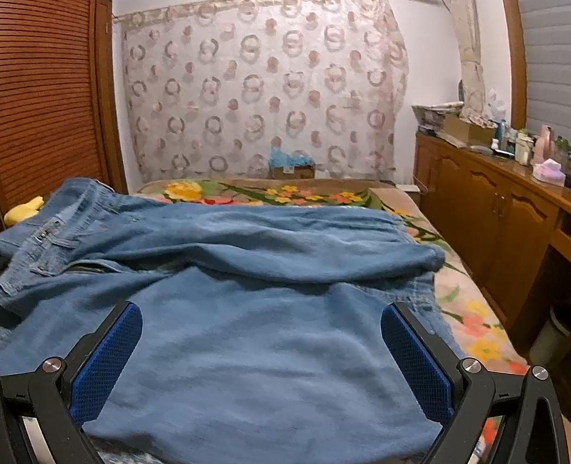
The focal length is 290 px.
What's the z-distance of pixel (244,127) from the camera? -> 2.09 metres
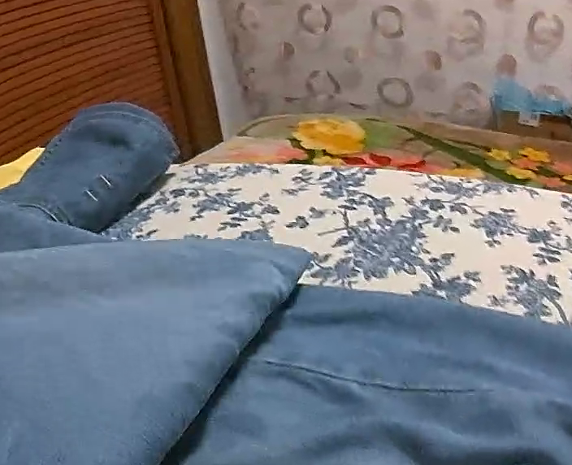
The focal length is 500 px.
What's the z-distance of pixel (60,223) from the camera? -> 0.36 metres
